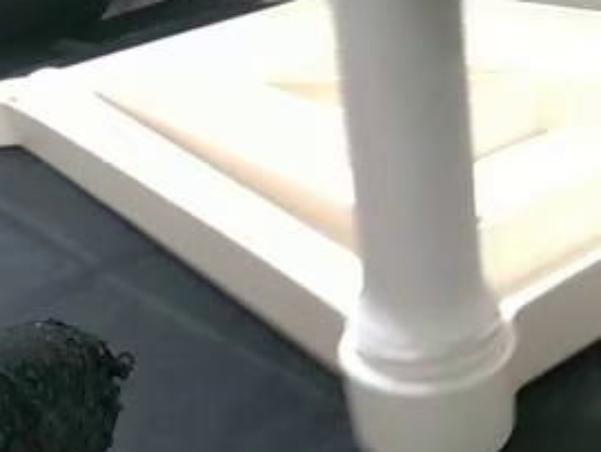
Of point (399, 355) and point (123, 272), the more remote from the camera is point (123, 272).
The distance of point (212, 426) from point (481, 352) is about 4 inches.
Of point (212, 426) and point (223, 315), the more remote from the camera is point (223, 315).
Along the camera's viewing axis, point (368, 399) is 10 inches out.
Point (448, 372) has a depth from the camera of 10 inches.
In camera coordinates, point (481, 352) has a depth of 10 inches.
